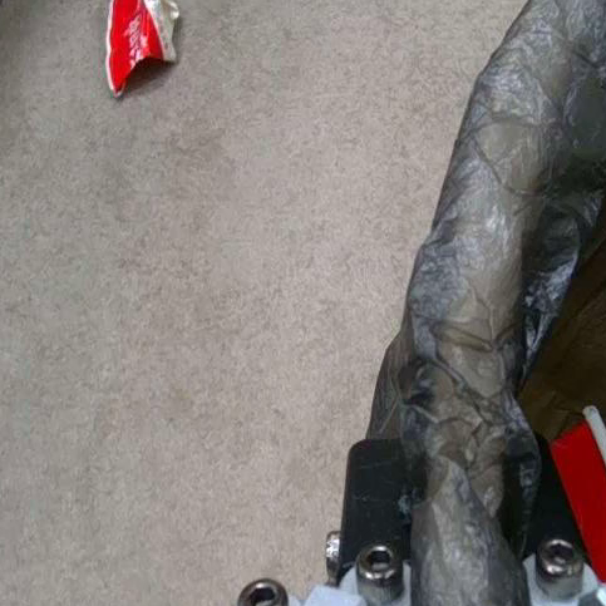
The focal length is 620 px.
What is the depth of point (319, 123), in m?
0.71
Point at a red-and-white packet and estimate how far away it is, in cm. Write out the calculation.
Position in the image: (142, 13)
Endpoints: (106, 27), (173, 31)
Size in the image = sqrt((173 - 106)**2 + (31 - 27)**2) = 67 px
Physical size ~ 8.0 cm
Depth = focal length * physical size / size in the image = 620 * 8.0 / 67 = 74.0 cm
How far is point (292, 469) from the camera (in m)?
0.50
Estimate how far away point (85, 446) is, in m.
0.52
